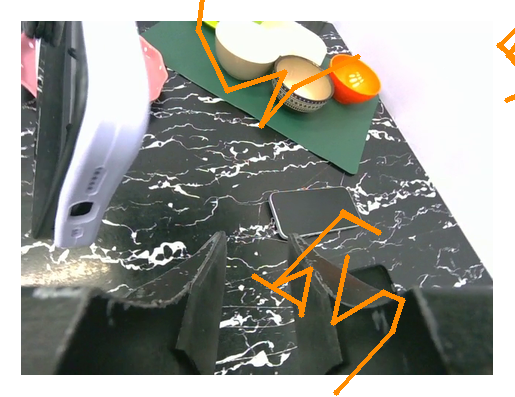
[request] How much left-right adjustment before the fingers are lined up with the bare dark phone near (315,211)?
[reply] right 3.4 inches
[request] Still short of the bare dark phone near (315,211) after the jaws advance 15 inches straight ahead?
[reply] no
